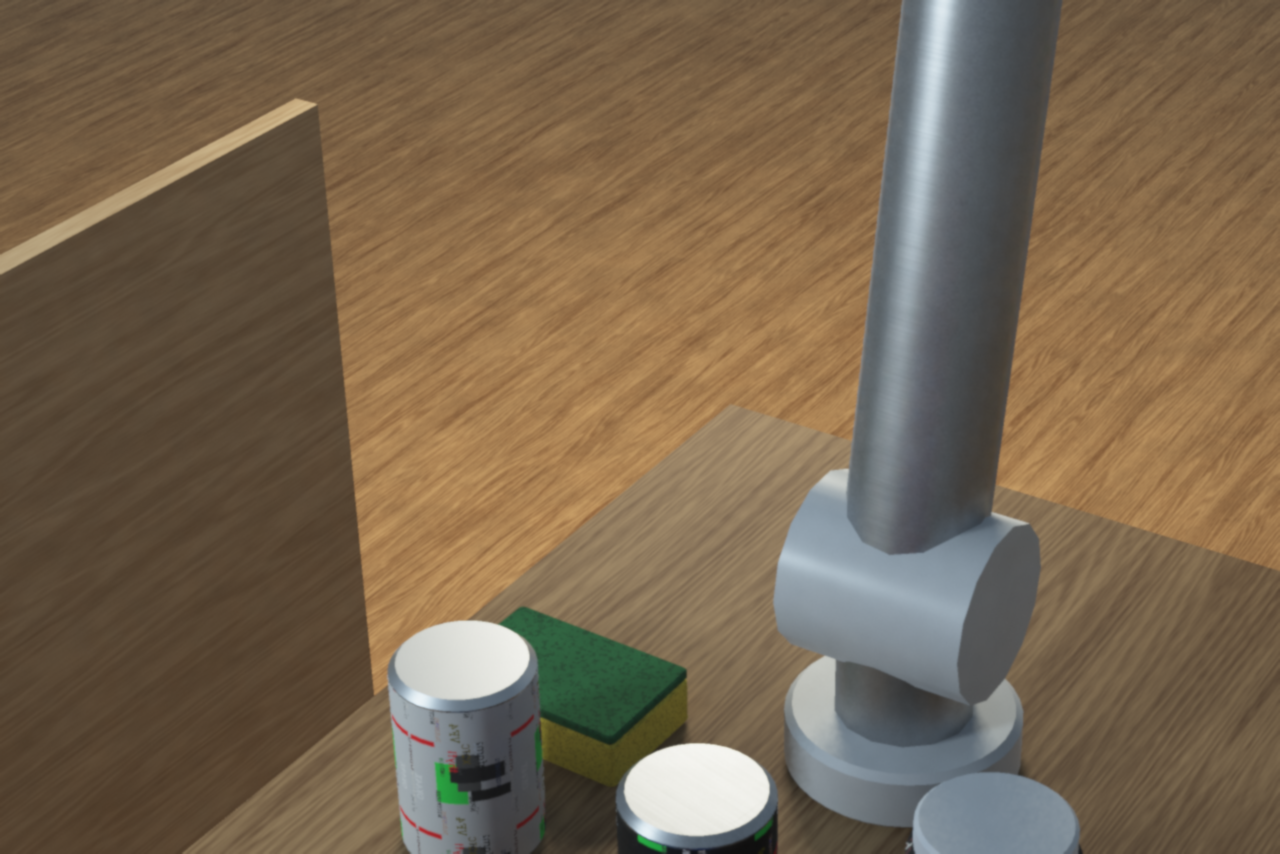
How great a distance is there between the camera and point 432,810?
1.241 metres

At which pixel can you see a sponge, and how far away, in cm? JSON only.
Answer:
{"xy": [599, 697], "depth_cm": 133.0}

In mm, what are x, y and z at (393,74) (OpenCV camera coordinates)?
(-416, -595, 4232)

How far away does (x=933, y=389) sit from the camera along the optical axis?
120.2 centimetres

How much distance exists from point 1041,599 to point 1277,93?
2.811 m

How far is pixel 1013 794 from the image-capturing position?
44.58 inches

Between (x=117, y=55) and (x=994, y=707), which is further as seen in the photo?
(x=117, y=55)

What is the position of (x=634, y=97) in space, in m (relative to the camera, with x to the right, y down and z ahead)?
(-0.009, -0.542, 4.123)

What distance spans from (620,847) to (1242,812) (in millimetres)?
350

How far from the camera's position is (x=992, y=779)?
1.142 metres

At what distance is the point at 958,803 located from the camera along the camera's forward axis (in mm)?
1128

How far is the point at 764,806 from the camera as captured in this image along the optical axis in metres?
1.132

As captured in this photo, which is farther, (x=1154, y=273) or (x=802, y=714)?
(x=1154, y=273)

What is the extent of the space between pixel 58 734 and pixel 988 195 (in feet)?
2.779

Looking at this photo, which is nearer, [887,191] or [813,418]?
[887,191]

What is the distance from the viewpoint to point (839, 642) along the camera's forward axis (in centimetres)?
126.2

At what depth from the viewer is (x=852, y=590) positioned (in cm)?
124.3

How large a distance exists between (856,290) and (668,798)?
242.3 centimetres
